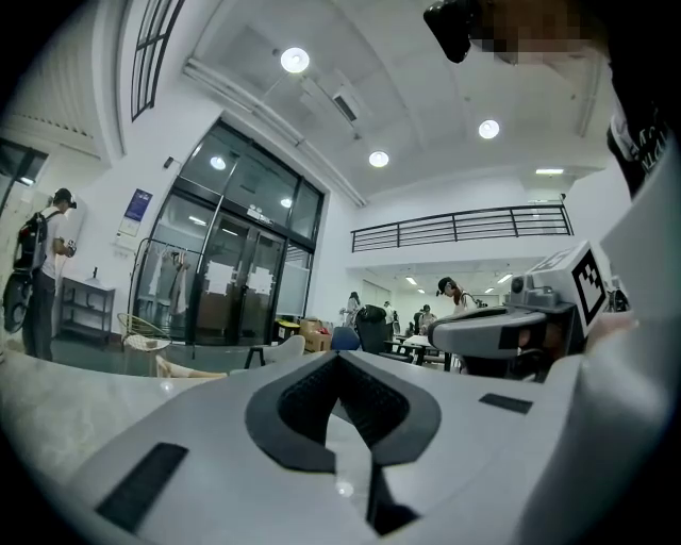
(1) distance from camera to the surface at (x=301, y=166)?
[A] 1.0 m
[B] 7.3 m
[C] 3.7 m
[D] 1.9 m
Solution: C
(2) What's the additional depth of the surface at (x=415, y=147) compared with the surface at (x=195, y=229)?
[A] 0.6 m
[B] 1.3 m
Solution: B
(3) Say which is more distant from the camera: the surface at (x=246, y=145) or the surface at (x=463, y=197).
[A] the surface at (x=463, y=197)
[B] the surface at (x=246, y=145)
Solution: A
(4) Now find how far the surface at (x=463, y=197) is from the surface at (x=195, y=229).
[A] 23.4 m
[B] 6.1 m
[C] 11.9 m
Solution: B
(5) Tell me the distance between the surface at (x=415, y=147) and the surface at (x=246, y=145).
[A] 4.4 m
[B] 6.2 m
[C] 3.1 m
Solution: A
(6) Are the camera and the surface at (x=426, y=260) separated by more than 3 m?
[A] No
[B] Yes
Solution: B
